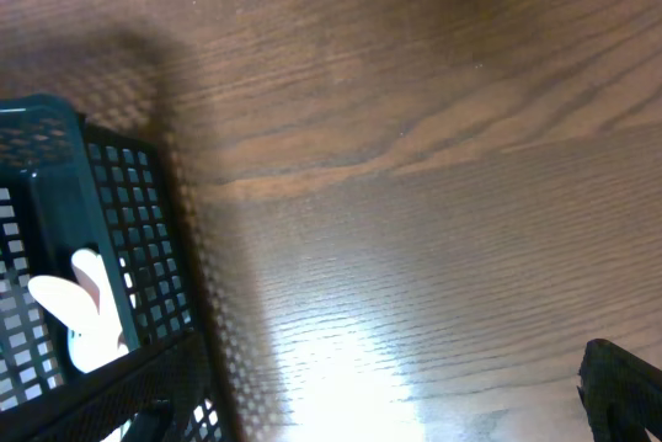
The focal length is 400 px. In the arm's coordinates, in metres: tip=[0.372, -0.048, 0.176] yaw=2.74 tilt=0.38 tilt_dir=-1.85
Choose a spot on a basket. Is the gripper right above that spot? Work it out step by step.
Basket: pixel (69, 221)
Going straight down, the gripper lands at: (404, 257)
Gap right in the image ≈ -0.244 m
Gap up in the image ≈ 0.022 m
Image right, in the arm's axes = (cos(yaw), sin(yaw)) = (cos(2.74), sin(2.74)) = (-0.920, 0.391)
Image up, in the arm's axes = (-sin(yaw), cos(yaw)) = (-0.391, -0.920)
Move = gap right × image right + gap up × image up = -0.244 × (-0.920, 0.391) + 0.022 × (-0.391, -0.920) = (0.216, -0.116) m
Goal = tip + move = (0.372, -0.048) + (0.216, -0.116) = (0.588, -0.164) m
Length of the move = √(0.216² + (-0.116)²) = 0.245 m
Lined up (within 0.02 m)? 0.245 ≥ 0.02, so no
